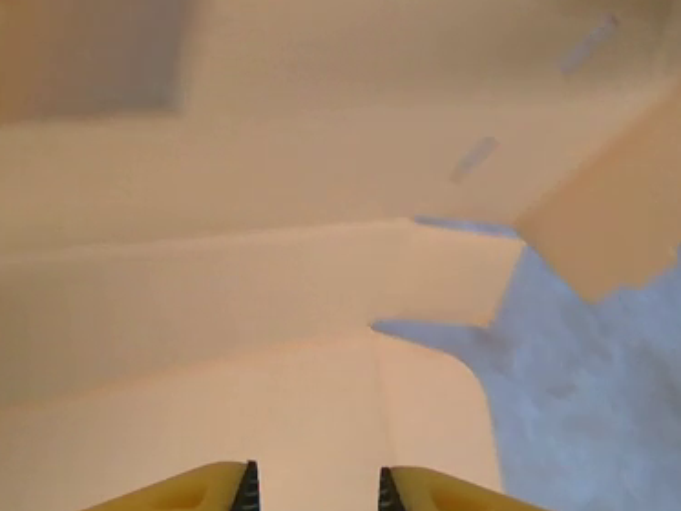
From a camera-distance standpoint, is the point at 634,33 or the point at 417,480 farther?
the point at 634,33

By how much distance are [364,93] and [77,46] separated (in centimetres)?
6.3

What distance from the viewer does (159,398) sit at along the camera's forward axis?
199 millimetres

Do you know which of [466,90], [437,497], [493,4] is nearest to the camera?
[437,497]

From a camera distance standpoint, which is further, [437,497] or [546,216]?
[546,216]

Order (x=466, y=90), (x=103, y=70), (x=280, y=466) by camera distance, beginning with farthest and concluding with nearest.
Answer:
1. (x=280, y=466)
2. (x=466, y=90)
3. (x=103, y=70)

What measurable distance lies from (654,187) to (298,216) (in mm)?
110

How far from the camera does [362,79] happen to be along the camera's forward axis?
14.8 cm

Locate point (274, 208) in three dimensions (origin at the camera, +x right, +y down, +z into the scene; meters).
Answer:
(-0.016, -0.012, 0.178)

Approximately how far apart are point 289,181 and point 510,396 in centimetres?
18.0

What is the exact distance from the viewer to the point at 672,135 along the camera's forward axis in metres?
0.208

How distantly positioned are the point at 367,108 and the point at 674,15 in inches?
3.08

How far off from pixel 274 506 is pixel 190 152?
12.2 centimetres

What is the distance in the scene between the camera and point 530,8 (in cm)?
14.8

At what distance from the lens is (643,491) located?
33.4cm

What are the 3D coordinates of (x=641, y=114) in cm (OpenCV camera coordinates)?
(8.7, -4.1, 21.0)

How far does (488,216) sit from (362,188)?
0.065 metres

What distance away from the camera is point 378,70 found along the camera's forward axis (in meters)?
0.148

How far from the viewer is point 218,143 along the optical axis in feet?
0.479

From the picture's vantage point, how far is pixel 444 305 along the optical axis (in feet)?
0.849

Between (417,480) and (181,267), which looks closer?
(417,480)

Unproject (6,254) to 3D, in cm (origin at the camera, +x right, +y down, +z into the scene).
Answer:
(-6.7, 0.0, 14.1)

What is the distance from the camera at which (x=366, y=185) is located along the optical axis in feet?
0.620
